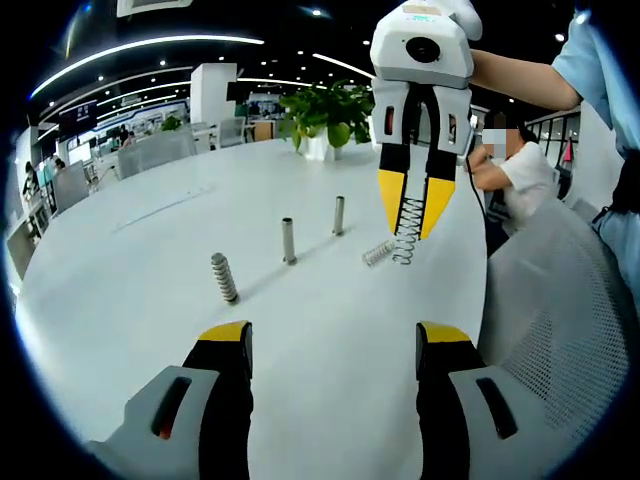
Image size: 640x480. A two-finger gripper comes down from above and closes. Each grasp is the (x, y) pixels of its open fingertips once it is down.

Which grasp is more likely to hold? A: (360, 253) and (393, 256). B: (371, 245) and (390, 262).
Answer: B

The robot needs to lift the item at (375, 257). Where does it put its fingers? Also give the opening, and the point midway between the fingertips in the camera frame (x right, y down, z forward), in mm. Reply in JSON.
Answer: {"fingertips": [[371, 247], [389, 259]], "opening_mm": 32, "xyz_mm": [70, 26, 276]}

